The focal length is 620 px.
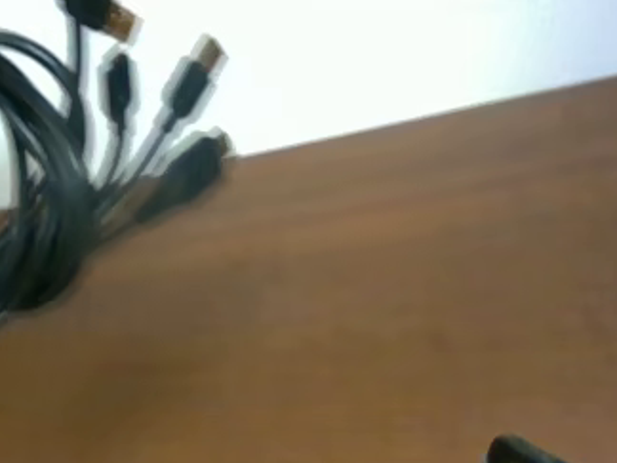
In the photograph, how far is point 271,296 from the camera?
59.2 centimetres

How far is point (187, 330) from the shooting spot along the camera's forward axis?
0.589m

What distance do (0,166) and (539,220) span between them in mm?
600

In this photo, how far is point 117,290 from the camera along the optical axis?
643mm

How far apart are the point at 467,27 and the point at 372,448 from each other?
385mm

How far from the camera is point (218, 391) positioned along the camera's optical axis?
0.541 meters

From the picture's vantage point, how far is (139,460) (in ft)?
1.691

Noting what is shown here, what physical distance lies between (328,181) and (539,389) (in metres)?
0.285

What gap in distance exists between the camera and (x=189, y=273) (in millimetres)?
635

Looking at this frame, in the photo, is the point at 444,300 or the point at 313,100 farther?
the point at 313,100

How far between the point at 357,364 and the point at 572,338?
0.160 m

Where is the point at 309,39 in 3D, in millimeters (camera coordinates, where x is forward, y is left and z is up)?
(607, 2, 184)

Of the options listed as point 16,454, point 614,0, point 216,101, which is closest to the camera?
point 16,454

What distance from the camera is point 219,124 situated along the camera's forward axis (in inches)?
26.97

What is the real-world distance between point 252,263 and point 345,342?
0.432ft

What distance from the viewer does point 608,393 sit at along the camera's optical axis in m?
0.477

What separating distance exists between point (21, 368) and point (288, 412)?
0.296 meters

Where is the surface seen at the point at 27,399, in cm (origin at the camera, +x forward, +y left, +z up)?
(58.2, 28.3, -17.0)

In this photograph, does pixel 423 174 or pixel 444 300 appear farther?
pixel 423 174

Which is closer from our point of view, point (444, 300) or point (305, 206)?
point (444, 300)

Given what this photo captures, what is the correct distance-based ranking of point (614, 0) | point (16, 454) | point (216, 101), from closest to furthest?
point (16, 454) < point (614, 0) < point (216, 101)

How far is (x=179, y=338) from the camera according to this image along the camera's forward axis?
585 millimetres

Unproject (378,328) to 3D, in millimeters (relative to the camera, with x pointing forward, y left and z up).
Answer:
(547, -56, -83)
